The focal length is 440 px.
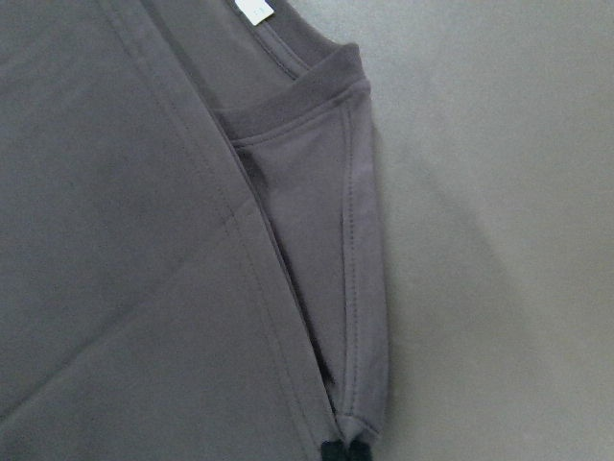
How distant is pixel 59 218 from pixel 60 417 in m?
0.099

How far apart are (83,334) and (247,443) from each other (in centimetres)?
9.9

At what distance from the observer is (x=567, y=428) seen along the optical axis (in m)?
0.190

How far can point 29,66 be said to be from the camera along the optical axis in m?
0.250

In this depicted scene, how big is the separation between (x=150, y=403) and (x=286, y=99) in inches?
6.08

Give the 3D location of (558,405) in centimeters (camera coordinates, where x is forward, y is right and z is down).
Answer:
(19.1, 10.8, 7.6)

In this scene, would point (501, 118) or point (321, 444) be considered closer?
point (321, 444)

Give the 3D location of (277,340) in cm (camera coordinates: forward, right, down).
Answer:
(18.7, -1.3, 4.7)

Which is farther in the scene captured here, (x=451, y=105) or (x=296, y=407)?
(x=451, y=105)

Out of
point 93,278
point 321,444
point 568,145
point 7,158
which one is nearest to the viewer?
point 321,444

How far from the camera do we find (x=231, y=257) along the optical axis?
0.207m

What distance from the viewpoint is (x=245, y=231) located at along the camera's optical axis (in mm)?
209

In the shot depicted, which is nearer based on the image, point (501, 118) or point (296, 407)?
point (296, 407)

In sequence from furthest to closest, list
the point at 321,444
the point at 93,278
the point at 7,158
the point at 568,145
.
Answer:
1. the point at 7,158
2. the point at 93,278
3. the point at 568,145
4. the point at 321,444

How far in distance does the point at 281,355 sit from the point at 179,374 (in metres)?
0.052

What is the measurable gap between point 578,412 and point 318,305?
12.1 cm

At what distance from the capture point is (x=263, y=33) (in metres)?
0.227

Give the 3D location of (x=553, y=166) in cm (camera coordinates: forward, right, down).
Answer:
(19.9, 11.0, -2.8)

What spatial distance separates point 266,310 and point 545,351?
0.123 metres

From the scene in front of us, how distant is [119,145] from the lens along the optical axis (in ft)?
0.758

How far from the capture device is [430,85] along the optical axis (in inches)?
8.31

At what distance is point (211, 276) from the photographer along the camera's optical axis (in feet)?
0.683

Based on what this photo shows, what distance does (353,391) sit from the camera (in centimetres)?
17.0
